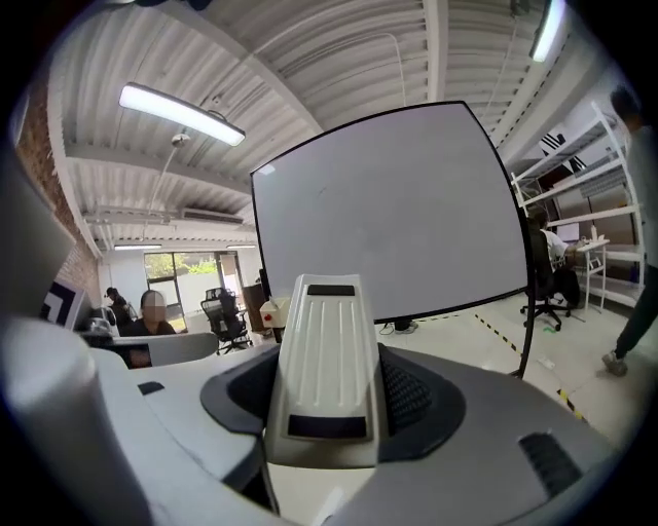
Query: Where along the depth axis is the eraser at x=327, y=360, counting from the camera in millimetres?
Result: around 81 mm
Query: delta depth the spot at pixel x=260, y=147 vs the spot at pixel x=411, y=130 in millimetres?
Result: around 1214 mm
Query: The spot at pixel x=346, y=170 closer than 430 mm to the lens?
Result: nope
